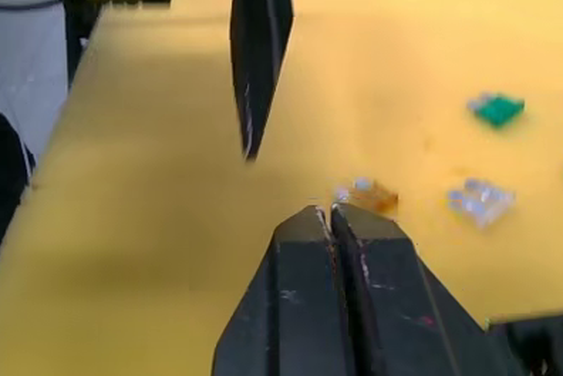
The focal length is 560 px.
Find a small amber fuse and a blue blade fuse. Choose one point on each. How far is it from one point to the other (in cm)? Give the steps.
Small amber fuse: at (367, 194), depth ≈ 20.3 cm
Blue blade fuse: at (481, 201), depth ≈ 20.2 cm
Gap across the image ≈ 4.1 cm
Depth gap = 20.3 − 20.2 = 0.1 cm
Distance = √(gap across the image² + depth gap²) = √(4.1² + 0.1²) = 4.1 cm
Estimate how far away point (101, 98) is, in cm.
26.9
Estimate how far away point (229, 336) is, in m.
0.065
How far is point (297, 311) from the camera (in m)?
0.066
